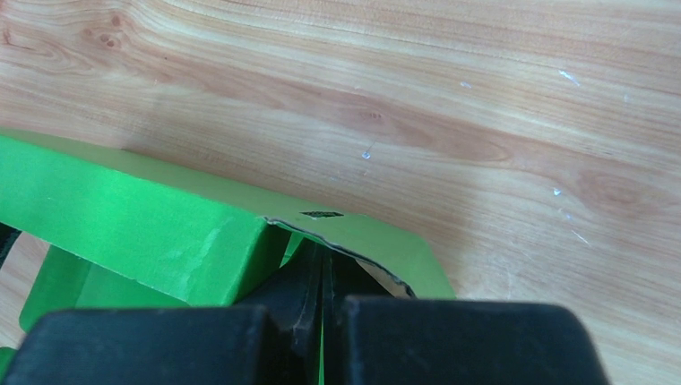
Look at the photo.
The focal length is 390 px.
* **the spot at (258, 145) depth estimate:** 166 mm
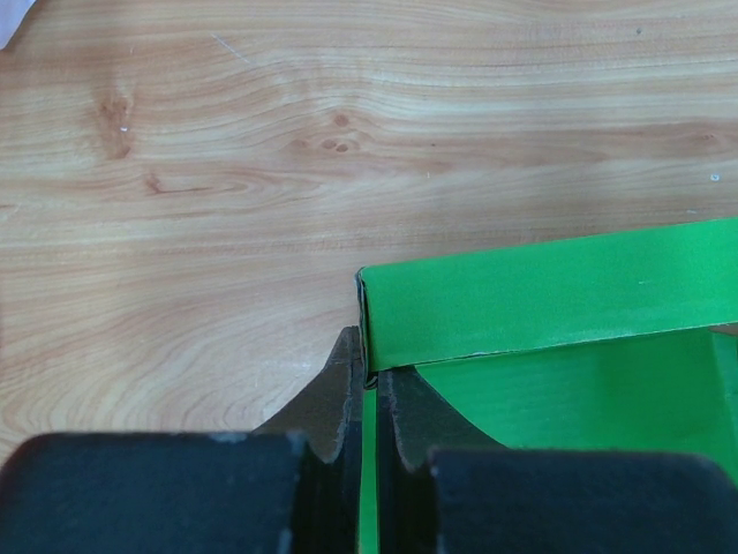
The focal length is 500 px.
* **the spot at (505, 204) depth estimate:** 190 mm
